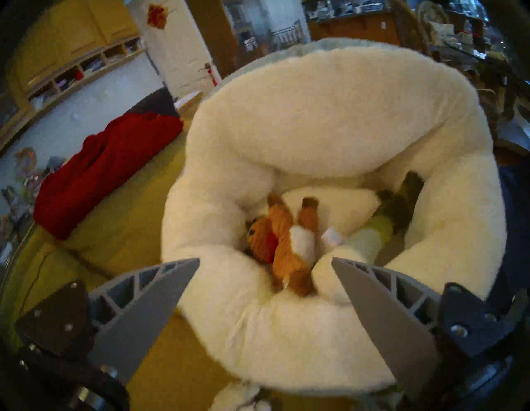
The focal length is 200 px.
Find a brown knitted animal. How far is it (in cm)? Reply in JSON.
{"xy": [291, 256], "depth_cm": 25.2}
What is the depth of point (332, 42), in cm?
22.5
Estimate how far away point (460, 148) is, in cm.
21.1
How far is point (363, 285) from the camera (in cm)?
8.3
